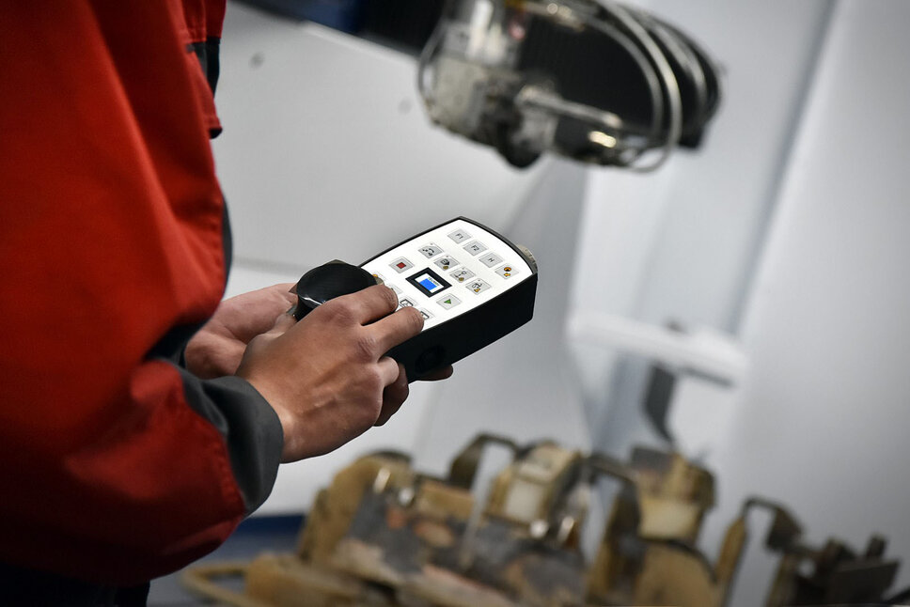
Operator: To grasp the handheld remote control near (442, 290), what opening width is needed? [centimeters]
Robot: Approx. 9.8 cm
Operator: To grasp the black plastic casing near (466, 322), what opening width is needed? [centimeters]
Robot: Approx. 8.9 cm
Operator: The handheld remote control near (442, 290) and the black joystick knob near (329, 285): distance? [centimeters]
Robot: Approx. 7.9 cm
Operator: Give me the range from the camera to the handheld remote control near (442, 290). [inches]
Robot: Approx. 36.7 in
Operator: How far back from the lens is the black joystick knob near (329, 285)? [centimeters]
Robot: Approx. 91.5 cm
